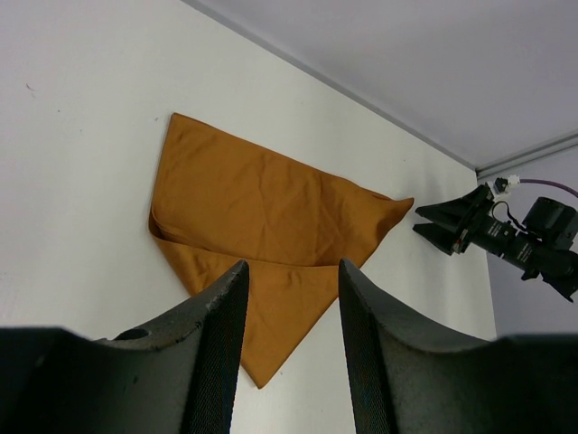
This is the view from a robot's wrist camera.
the cloth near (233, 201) offset from fingertips along pointing direction: 24.1 centimeters
the cloth lateral displacement from the fingertips: 7.9 centimeters to the left
